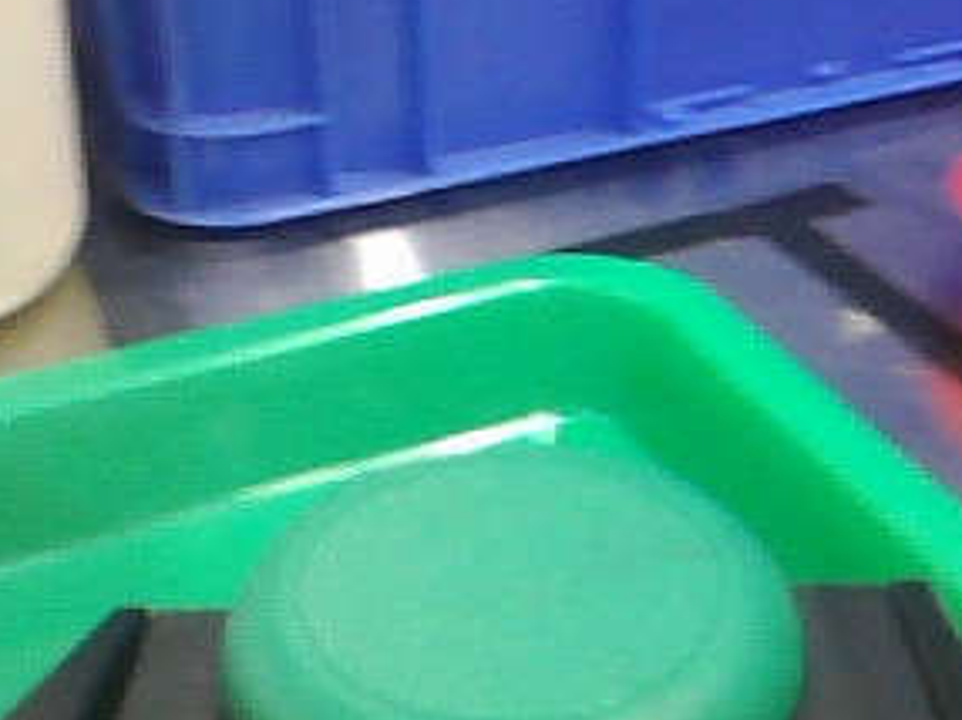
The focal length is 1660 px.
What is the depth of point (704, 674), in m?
0.102
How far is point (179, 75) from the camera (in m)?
0.421
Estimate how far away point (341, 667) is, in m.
0.101
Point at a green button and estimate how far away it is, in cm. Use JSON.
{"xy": [506, 654], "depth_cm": 10.3}
